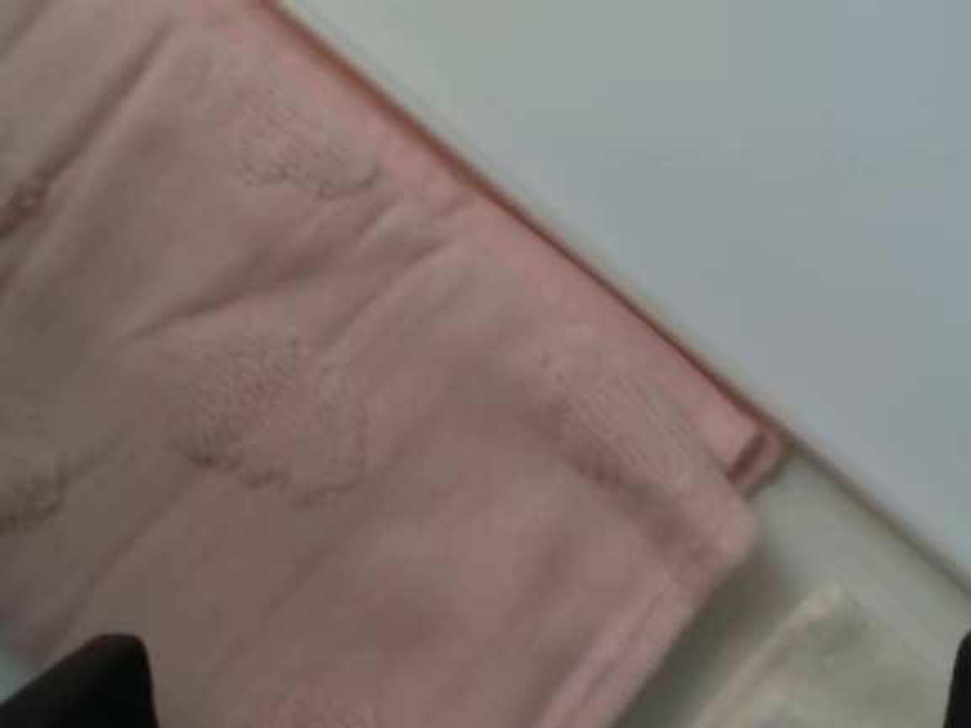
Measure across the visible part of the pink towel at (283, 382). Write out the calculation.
True size ≈ 9.8 cm
Opposite edges: (96, 631), (421, 200)
Size in the image = √((421 − 96)² + (631 − 200)²) = 540 px
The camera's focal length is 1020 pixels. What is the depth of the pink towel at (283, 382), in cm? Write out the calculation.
Distance from the camera = focal length × true size / size in the image = 1020 × 9.8 / 540 = 18.5 cm
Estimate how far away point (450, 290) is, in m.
0.195
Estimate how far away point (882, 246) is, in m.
0.220
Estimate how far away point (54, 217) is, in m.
0.186
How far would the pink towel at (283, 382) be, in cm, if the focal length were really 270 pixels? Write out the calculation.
Distance from the camera = focal length × true size / size in the image = 270 × 9.8 / 540 = 4.9 cm
